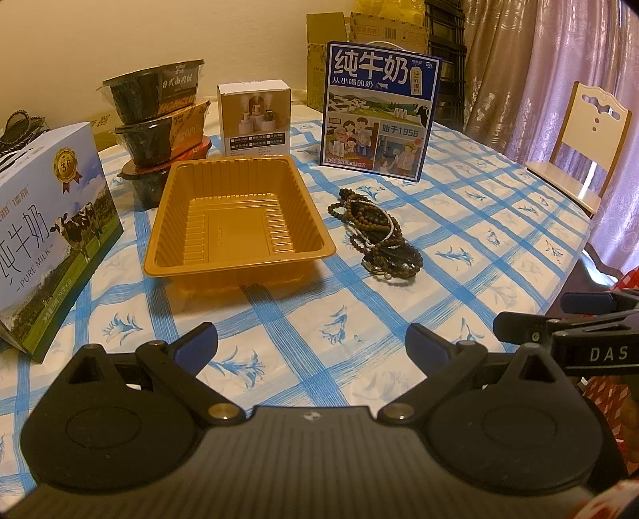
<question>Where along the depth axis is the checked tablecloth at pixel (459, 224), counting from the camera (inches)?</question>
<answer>about 19.6 inches</answer>
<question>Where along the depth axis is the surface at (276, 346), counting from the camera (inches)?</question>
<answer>about 11.8 inches</answer>
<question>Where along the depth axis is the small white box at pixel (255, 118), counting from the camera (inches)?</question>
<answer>about 20.3 inches</answer>
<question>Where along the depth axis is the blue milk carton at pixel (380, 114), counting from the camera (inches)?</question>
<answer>about 21.6 inches</answer>
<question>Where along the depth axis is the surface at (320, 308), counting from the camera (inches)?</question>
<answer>about 13.5 inches</answer>
